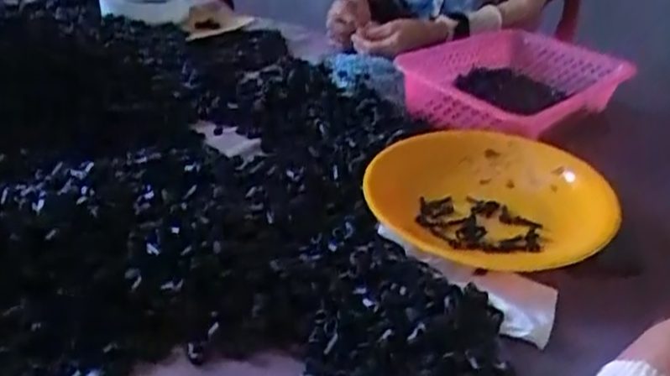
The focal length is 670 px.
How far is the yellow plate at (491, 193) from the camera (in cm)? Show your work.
Edges: (364, 175), (620, 227)
Real size ≈ 27.0 cm
Size in pixels = √((620 − 364)² + (227 − 175)²) = 261 px
Distance = focal length × real size / size in pixels = 670 × 27.0 / 261 = 69.3 cm
